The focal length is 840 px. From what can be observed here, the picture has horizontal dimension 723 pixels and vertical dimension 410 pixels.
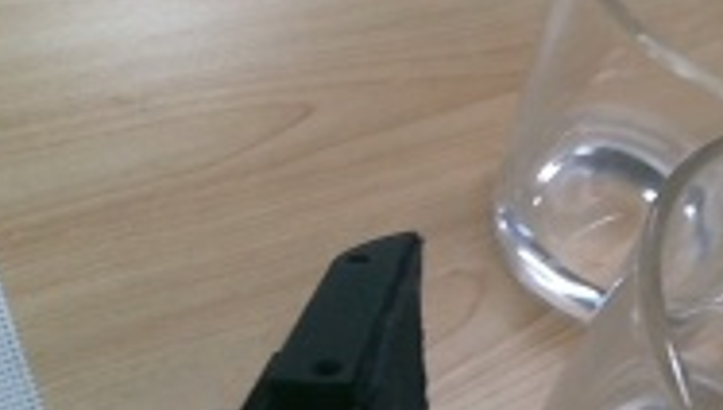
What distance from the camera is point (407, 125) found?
229 mm

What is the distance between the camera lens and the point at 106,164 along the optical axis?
0.690 ft

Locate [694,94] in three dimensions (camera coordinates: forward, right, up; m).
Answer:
(0.130, 0.054, 0.018)

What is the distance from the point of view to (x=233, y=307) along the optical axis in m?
0.191

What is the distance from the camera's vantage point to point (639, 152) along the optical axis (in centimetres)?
15.0

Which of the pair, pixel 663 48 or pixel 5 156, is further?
pixel 5 156

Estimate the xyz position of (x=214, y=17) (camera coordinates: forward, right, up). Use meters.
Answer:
(0.244, -0.038, 0.051)

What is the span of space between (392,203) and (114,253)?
6.4cm

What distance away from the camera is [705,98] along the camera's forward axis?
0.129m

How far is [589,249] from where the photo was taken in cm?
18.3

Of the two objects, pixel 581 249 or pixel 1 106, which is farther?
pixel 1 106

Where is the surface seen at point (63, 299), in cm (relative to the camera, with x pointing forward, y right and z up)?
(18.8, -6.1, -2.0)

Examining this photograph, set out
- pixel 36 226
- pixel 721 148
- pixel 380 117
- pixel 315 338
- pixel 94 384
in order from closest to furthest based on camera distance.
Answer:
1. pixel 315 338
2. pixel 721 148
3. pixel 94 384
4. pixel 36 226
5. pixel 380 117

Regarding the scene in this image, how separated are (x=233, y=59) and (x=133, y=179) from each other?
4.7cm

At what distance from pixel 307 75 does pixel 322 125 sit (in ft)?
0.059

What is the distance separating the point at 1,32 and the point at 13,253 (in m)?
0.067

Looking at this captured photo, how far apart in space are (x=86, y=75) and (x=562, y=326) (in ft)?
0.438

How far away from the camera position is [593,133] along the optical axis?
0.517 feet

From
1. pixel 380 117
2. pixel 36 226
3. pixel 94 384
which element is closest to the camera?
pixel 94 384

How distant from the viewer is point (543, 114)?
6.86 inches

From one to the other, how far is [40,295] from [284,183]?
5.9 centimetres

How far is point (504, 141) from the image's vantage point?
0.755ft

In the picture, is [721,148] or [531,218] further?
[531,218]
